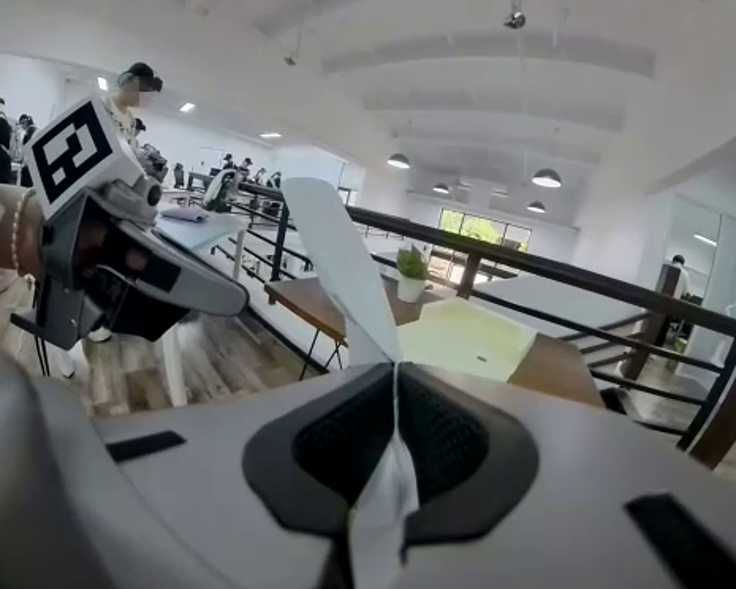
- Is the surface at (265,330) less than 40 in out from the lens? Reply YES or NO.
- NO
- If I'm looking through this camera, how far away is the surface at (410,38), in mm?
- 2217 mm
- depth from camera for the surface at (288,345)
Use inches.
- 67.4 in
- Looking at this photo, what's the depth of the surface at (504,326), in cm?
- 73.8 cm
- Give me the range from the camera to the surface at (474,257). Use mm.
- 987 mm
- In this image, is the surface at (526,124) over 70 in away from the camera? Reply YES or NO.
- YES
